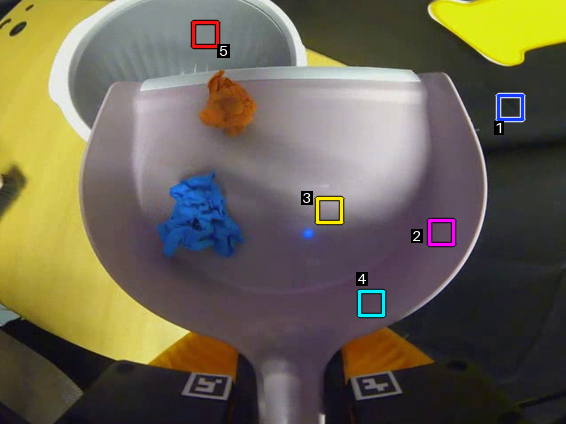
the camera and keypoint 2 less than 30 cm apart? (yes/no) yes
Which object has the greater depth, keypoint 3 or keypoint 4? keypoint 3
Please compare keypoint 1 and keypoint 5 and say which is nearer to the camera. keypoint 5
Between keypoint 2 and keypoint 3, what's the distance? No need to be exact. 6 cm
